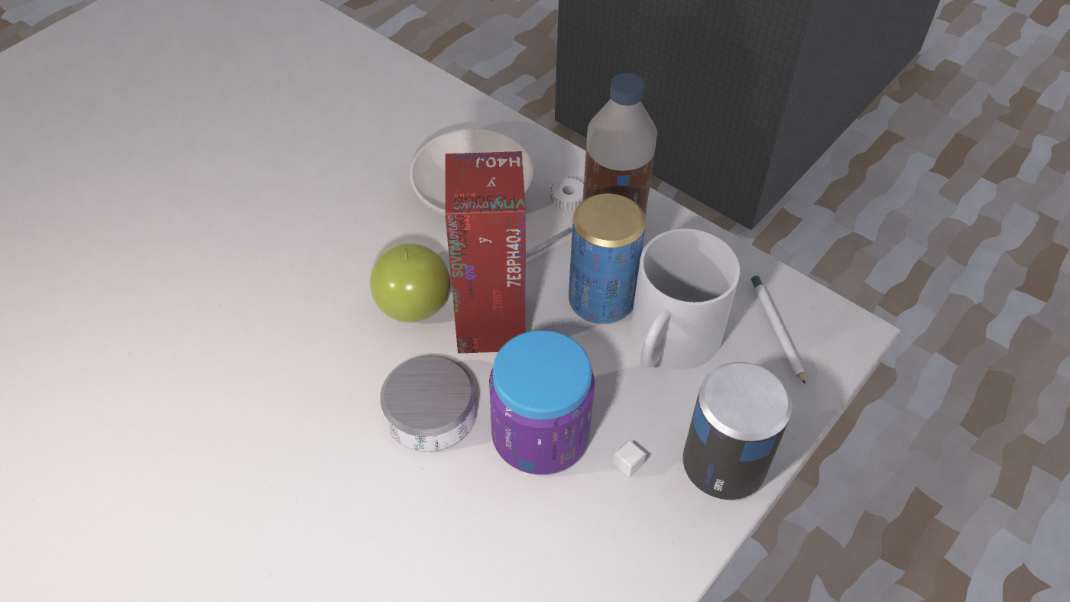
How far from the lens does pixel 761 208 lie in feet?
6.717

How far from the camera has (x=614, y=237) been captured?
87.0 cm

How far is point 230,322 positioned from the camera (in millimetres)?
961

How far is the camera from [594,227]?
2.881 feet

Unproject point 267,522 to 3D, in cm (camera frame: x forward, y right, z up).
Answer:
(83.1, -22.6, -18.8)

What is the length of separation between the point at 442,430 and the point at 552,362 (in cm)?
12.1

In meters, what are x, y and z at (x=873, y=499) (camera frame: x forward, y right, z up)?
(1.696, 0.585, -0.342)

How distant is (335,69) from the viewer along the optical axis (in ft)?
3.933

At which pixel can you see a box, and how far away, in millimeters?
(486, 247), 821 millimeters

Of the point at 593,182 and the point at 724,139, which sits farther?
the point at 724,139

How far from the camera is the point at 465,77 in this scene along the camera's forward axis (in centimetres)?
237.6

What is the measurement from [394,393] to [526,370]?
0.453ft

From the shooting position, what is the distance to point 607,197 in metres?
0.901

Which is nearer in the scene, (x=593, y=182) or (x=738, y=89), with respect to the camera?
(x=593, y=182)

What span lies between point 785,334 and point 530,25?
174.0cm

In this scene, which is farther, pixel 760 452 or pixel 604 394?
pixel 604 394

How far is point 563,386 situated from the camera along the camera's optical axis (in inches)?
31.24

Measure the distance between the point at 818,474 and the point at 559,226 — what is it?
2.994 ft
